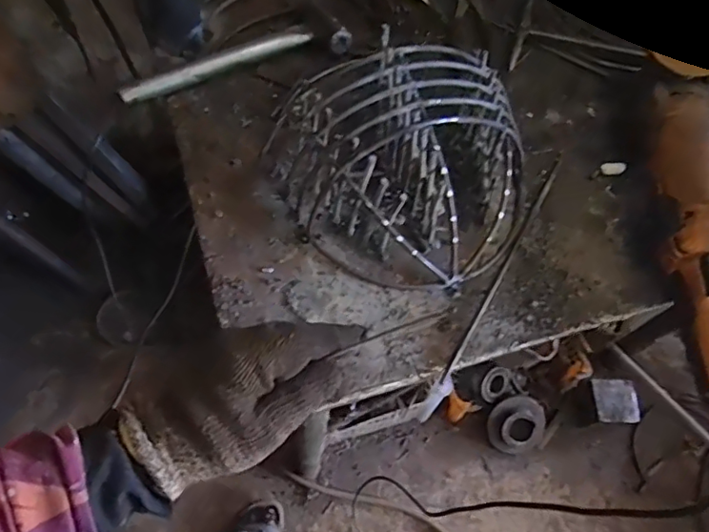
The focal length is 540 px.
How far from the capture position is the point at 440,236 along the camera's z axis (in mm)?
502

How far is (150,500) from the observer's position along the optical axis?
0.326 metres

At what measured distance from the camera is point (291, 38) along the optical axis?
58.7 cm

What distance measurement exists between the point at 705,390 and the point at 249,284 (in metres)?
0.376

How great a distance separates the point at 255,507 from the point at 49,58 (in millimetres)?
1041

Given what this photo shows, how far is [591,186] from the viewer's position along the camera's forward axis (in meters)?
0.554

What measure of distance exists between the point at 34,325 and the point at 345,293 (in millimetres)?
1148

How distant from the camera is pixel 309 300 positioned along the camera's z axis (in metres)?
0.468

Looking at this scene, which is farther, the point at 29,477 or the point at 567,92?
the point at 567,92

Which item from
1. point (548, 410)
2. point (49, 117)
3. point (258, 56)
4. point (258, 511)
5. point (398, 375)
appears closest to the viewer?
point (398, 375)

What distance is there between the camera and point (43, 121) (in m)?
1.064

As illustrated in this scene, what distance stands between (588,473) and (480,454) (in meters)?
0.260

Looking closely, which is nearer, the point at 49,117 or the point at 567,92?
the point at 567,92

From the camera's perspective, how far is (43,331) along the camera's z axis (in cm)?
133.7

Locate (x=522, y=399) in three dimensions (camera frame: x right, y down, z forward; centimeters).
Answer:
(38.6, 30.7, 125.1)

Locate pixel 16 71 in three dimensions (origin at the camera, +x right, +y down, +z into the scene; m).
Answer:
(-0.592, -0.340, 0.955)

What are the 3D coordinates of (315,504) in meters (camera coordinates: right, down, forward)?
(-0.086, 0.533, 1.217)

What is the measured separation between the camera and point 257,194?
516mm

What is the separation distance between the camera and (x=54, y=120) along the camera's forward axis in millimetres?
1076

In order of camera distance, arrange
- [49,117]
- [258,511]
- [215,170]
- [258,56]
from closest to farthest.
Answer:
1. [215,170]
2. [258,56]
3. [49,117]
4. [258,511]

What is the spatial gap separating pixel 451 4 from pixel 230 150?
0.325 metres

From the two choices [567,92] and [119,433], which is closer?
[119,433]

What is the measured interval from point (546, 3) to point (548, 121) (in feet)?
0.550
